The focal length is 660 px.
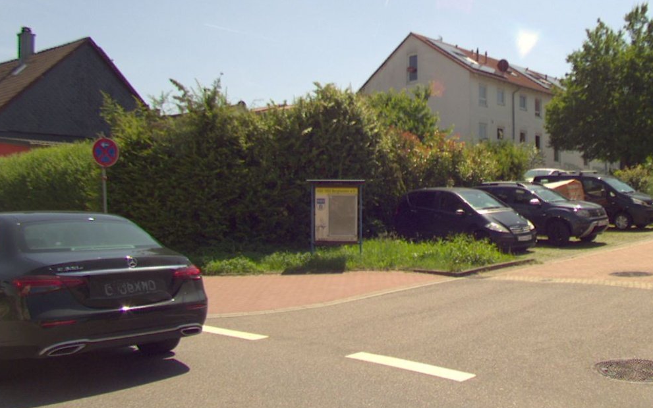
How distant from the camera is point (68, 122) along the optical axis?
32.5 meters

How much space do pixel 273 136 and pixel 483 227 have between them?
533 centimetres

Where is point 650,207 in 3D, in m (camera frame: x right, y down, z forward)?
(10.33, 0.10, 19.94)

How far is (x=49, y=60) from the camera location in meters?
34.1

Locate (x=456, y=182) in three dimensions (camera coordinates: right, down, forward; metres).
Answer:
(3.91, -0.60, 19.36)

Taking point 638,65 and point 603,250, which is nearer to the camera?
point 603,250

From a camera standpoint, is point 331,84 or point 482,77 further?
point 482,77

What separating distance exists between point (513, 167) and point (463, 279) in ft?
36.1

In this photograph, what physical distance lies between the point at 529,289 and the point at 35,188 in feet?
50.9

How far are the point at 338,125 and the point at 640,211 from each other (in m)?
10.6

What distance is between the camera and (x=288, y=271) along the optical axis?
529 inches

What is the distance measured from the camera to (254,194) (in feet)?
50.9

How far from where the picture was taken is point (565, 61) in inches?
1613

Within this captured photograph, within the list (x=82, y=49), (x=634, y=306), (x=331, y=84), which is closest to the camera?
(x=634, y=306)

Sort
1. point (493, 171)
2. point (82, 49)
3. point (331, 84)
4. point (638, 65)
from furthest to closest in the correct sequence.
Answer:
1. point (638, 65)
2. point (82, 49)
3. point (493, 171)
4. point (331, 84)

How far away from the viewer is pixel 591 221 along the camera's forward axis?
16.2 meters

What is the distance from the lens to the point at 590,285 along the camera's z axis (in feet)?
32.9

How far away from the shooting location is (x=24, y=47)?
119 ft

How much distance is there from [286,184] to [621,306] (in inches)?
360

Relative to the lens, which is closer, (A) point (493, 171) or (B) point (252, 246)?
(B) point (252, 246)

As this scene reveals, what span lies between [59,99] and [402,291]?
85.1 feet

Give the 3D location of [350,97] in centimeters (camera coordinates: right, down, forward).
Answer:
(62, -255, 1628)

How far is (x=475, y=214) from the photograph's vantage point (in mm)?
15415
